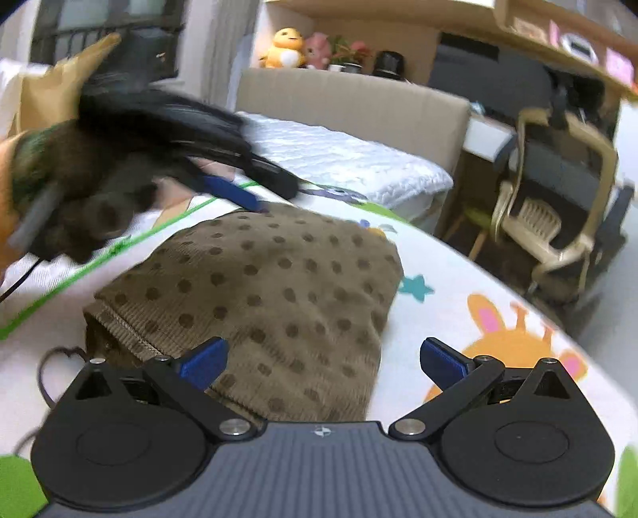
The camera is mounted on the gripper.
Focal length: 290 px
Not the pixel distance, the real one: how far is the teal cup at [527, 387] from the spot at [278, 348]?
I can't find the teal cup in this picture.

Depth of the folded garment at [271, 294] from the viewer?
0.177 metres

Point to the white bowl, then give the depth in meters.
This image doesn't seem to have a white bowl in it.

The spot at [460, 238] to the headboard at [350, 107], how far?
0.973 metres

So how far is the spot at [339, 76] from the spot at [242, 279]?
1.520 metres

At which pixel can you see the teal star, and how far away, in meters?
[414, 287], 0.321 metres

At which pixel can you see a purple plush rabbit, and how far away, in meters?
I can't tell, because I don't see any purple plush rabbit.

